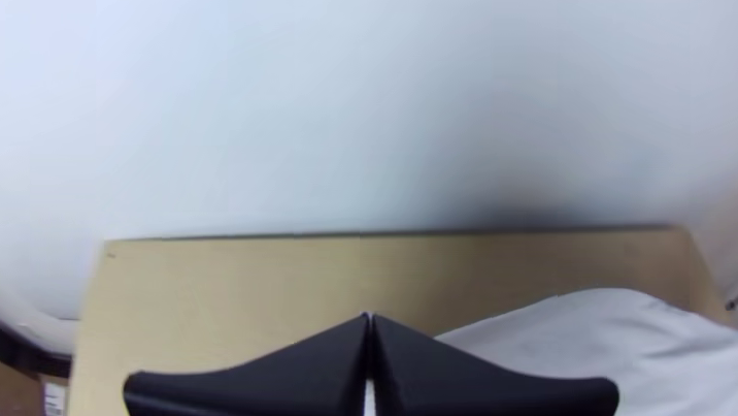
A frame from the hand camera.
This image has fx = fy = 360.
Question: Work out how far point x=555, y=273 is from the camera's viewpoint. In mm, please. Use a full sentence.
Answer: Point x=555, y=273 appears at a camera distance of 496 mm.

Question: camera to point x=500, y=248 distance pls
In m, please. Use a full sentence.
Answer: The distance from the camera to point x=500, y=248 is 0.516 m.

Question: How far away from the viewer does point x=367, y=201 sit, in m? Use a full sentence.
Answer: Point x=367, y=201 is at a depth of 0.464 m.

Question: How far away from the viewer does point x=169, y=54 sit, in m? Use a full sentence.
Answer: The camera is separated from point x=169, y=54 by 0.268 m.

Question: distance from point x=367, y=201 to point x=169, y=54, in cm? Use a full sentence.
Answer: A straight line from point x=367, y=201 to point x=169, y=54 would be 29.9 cm long.

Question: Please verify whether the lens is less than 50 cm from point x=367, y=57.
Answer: yes

